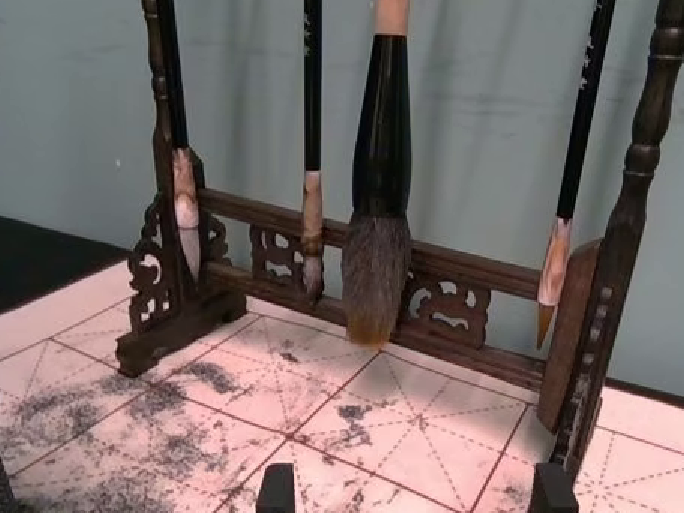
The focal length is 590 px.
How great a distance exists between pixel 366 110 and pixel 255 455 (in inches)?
6.97

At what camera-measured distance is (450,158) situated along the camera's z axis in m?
0.381

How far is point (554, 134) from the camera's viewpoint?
1.135ft

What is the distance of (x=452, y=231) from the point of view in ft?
1.303

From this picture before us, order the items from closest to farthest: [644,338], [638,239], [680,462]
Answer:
1. [638,239]
2. [680,462]
3. [644,338]

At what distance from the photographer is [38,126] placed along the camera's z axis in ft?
1.807

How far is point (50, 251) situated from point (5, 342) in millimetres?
151

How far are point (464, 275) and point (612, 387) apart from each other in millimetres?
154

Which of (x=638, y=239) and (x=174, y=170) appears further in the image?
(x=174, y=170)

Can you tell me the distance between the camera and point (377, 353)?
0.384m

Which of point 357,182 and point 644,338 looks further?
point 644,338

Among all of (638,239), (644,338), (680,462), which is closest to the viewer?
(638,239)

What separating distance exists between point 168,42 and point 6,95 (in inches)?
12.97

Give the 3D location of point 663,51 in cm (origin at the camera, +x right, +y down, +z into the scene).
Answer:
(11.0, -7.0, 19.8)

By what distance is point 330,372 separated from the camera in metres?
0.362

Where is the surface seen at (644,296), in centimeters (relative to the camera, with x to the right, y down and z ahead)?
(18.4, 2.4, 34.6)

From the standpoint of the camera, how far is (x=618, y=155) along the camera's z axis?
33.0cm

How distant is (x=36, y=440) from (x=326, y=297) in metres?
0.167

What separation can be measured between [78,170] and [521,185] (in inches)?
15.36

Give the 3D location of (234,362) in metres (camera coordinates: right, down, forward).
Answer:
(-0.067, 0.067, 0.374)

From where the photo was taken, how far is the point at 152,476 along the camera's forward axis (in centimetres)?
28.5

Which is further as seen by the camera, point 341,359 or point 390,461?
point 341,359

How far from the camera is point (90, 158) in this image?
0.534 meters
